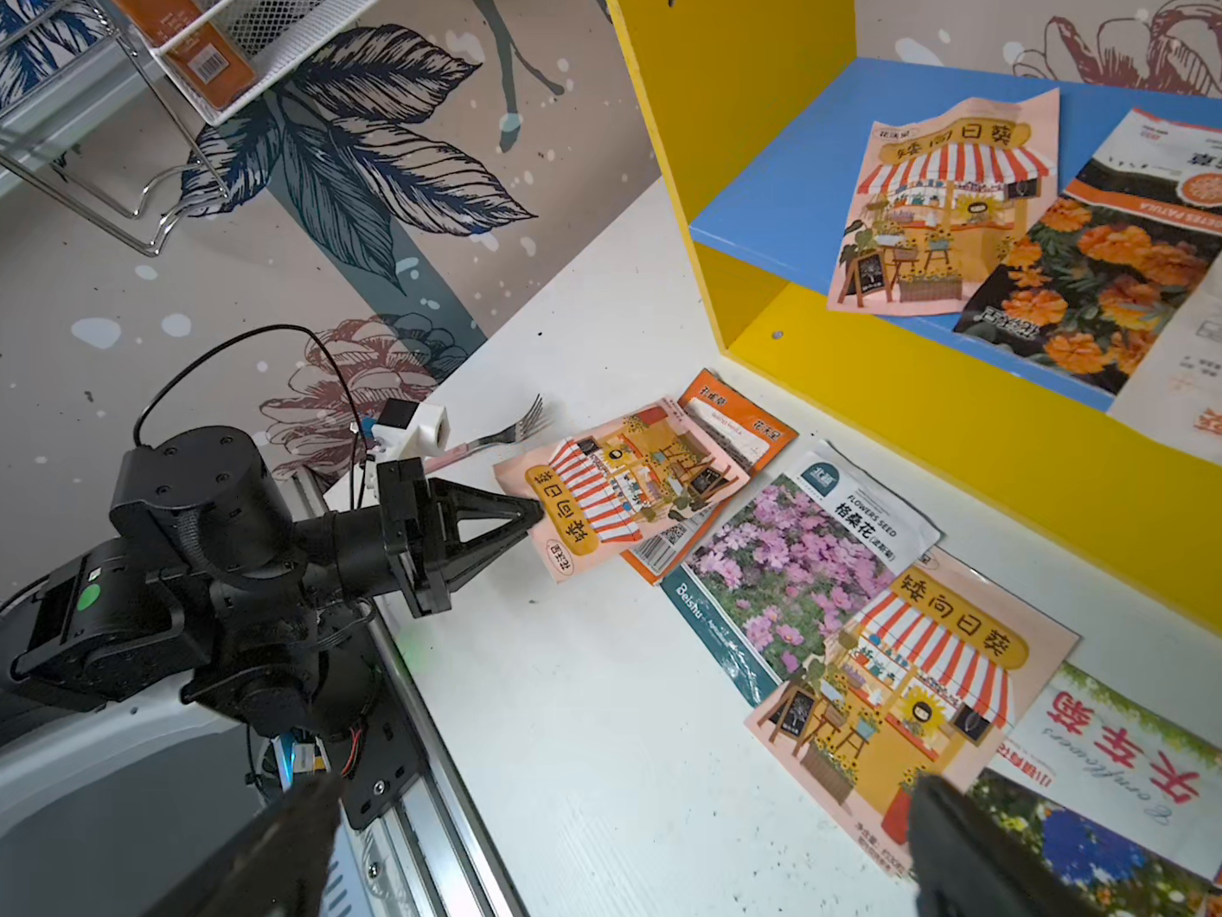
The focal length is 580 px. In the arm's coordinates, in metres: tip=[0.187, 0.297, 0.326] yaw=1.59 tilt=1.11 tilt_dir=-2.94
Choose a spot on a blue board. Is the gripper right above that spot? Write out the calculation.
Blue board: at (779, 174)
Going straight down, the gripper lands at: (798, 883)
Error right in the picture ≈ 0.068 m (measured parallel to the ground, though from here the point appears left of the landing spot)
Error up in the picture ≈ 0.407 m
Picture right, in the arm's axes = (cos(yaw), sin(yaw)) = (cos(1.59), sin(1.59)) = (-0.019, 1.000)
Picture up, in the arm's axes = (-sin(yaw), cos(yaw)) = (-1.000, -0.019)
Move = error right × picture right + error up × picture up = 0.068 × (-0.019, 1.000) + 0.407 × (-1.000, -0.019) = (-0.408, 0.060) m
Goal = tip + move = (0.187, 0.297) + (-0.408, 0.060) = (-0.221, 0.357) m
Length of the move = √((-0.408)² + 0.060²) = 0.412 m
Lined up (within 0.02 m)? 0.412 ≥ 0.02, so no
